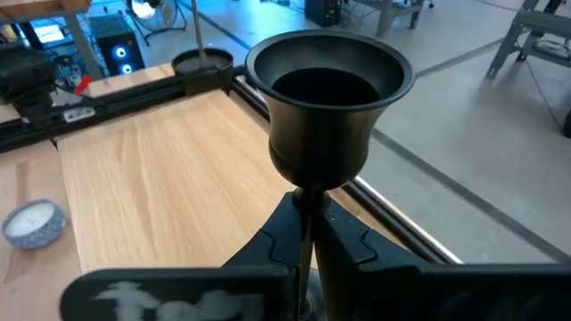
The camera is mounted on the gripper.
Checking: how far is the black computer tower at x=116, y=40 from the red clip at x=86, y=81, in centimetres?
About 155.5 centimeters

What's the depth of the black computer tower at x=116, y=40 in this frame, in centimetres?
About 183.5 centimeters

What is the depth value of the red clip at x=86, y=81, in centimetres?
About 57.1 centimeters

